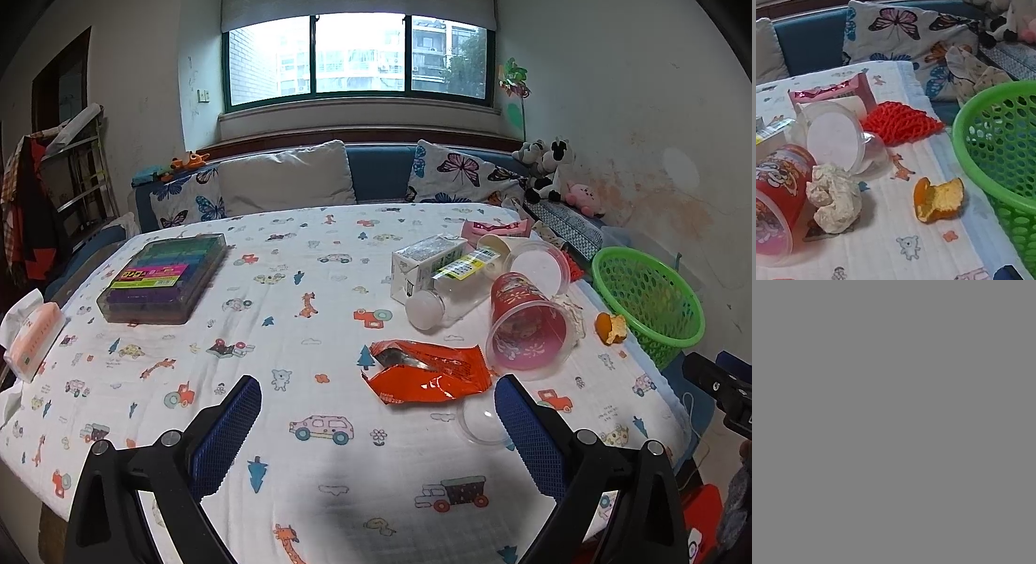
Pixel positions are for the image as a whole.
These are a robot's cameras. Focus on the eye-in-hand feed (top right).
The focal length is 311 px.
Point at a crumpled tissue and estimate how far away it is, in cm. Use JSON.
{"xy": [835, 198], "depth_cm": 27.7}
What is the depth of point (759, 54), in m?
1.170
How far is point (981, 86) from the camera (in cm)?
105.3
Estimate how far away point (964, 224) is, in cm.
27.9
